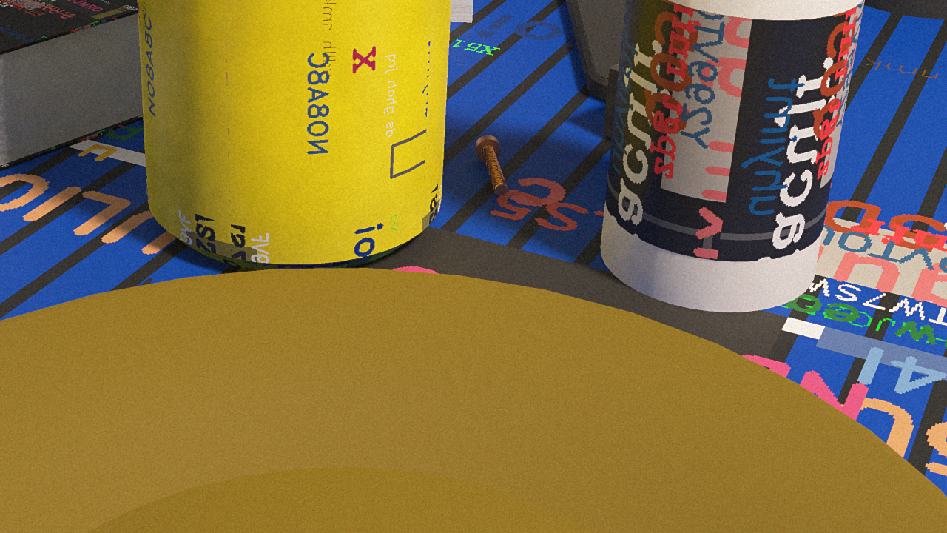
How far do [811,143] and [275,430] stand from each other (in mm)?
152

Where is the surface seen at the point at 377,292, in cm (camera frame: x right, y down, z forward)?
(-2.2, 0.6, 37.1)

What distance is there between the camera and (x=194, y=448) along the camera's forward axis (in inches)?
13.35

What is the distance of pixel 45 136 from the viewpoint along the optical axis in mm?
473

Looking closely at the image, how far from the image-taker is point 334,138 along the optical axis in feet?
1.304

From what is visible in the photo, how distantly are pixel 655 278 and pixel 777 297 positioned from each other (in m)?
0.032

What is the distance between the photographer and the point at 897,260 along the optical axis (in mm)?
445

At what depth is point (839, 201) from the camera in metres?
0.475

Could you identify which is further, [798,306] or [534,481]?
[798,306]

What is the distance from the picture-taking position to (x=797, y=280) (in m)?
0.420

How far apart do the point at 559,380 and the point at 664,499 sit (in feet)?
0.129

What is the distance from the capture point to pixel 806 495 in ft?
1.052

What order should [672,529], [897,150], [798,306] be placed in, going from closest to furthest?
[672,529], [798,306], [897,150]

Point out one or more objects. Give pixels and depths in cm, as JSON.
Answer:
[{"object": "bolt", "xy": [490, 156], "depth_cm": 47.6}]

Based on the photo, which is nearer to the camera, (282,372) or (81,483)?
(81,483)

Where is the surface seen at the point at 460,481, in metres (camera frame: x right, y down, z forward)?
(-0.003, 0.045, 0.339)

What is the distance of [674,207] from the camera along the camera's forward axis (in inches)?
15.93

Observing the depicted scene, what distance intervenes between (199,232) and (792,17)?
159 millimetres
